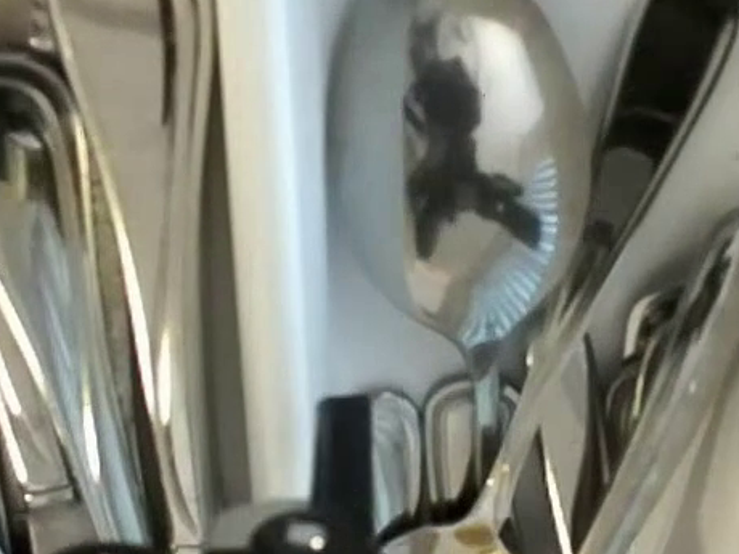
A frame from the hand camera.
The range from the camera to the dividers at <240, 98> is 15.8 centimetres.
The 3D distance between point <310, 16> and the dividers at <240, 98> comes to 1.7 centimetres.
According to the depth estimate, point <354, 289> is 20.3 centimetres from the camera.
